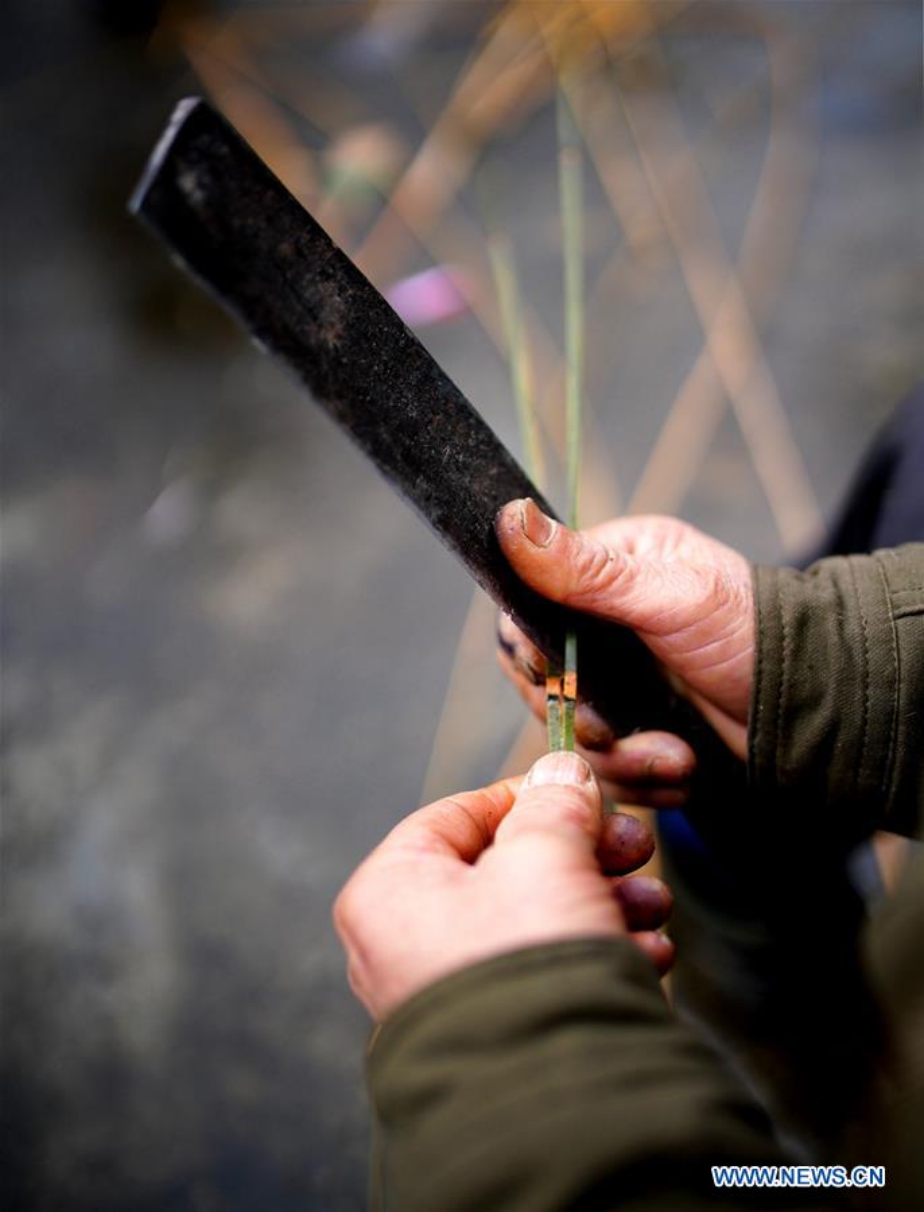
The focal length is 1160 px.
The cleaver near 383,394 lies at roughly 35.2 cm from the camera.
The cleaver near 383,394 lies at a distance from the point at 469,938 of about 16.2 cm.
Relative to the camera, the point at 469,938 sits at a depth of 32.0 cm.
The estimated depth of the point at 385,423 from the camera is 35.6 cm.
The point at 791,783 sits 42.7 cm from the camera.
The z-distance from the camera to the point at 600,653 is 45.6 cm.
